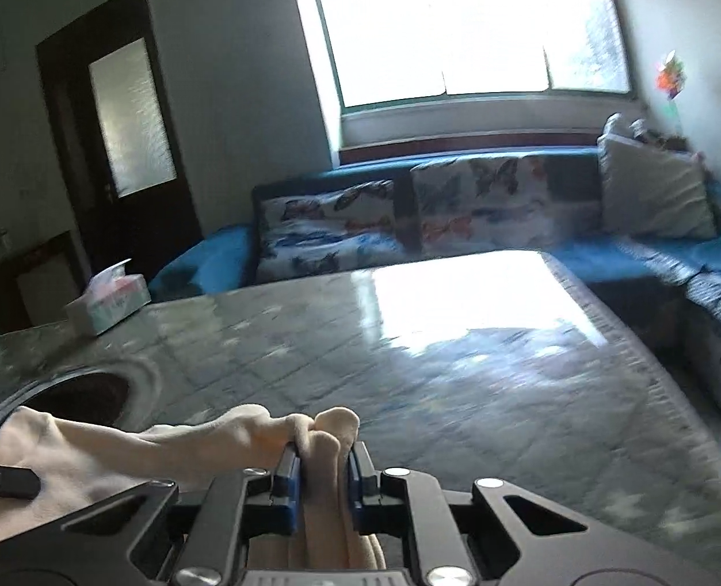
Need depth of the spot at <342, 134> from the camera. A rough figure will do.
About 2.4 m
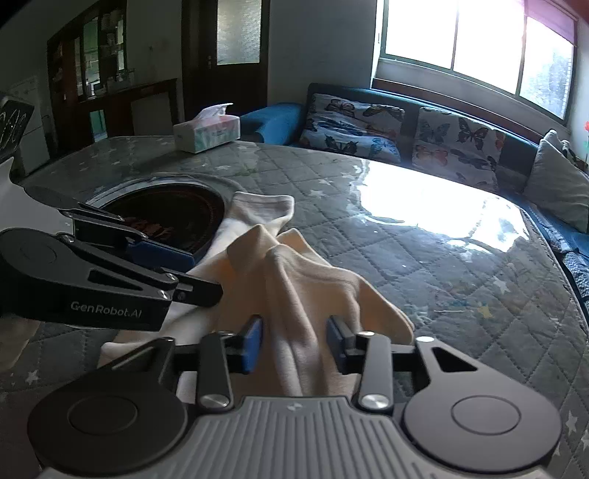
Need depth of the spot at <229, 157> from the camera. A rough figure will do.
About 0.5 m
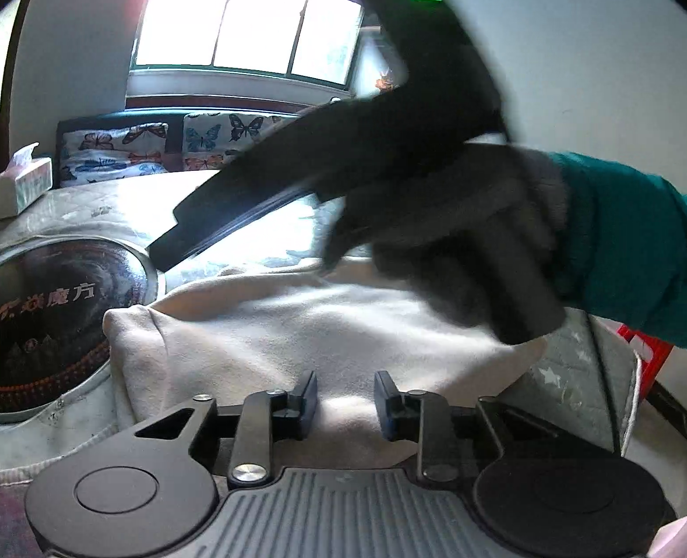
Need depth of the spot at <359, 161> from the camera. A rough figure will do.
About 0.1 m
